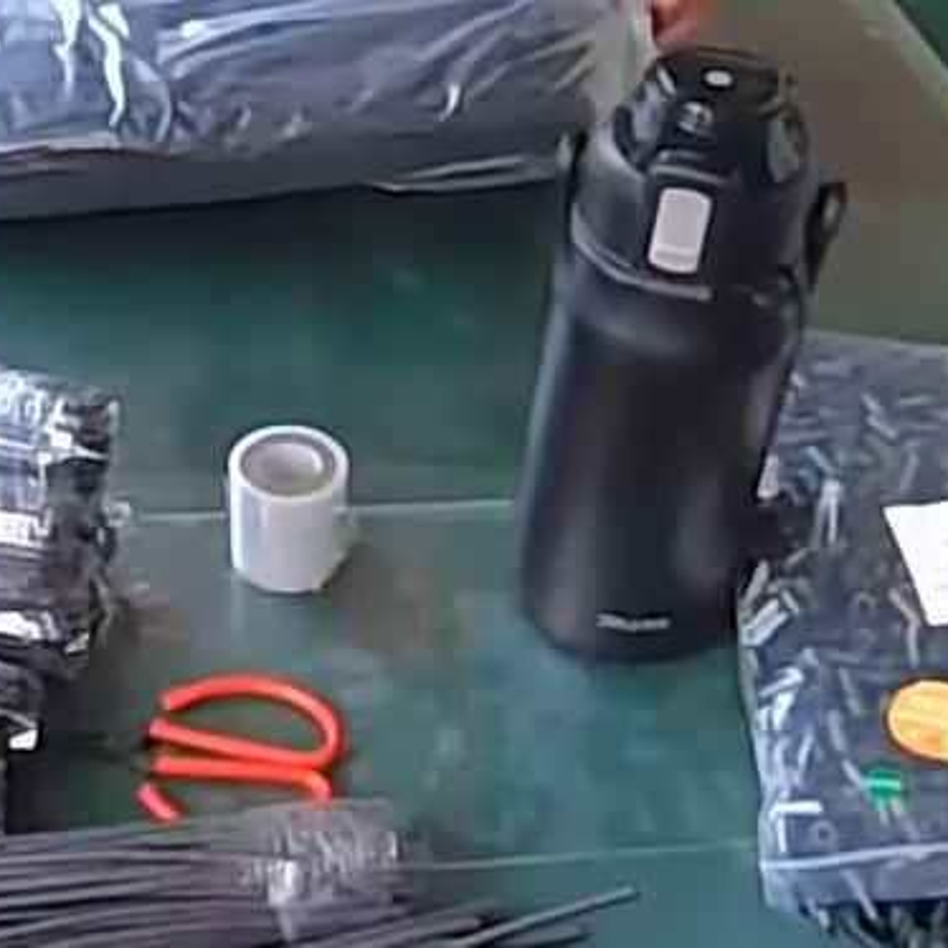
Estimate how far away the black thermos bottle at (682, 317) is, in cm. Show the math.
Endpoints: (744, 53), (581, 654)
True size: about 23.0 cm
Size in the image = sqrt((744 - 581)^2 + (654 - 53)^2) = 623 px
Focal length: about 1560 px
Depth = focal length * true size / size in the image = 1560 * 23.0 / 623 = 57.6 cm
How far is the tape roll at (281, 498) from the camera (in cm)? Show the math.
Endpoints: (289, 423), (288, 593)
True size: about 7.1 cm
Size in the image = sqrt((289 - 288)^2 + (593 - 423)^2) = 170 px
Depth = focal length * true size / size in the image = 1560 * 7.1 / 170 = 65.2 cm
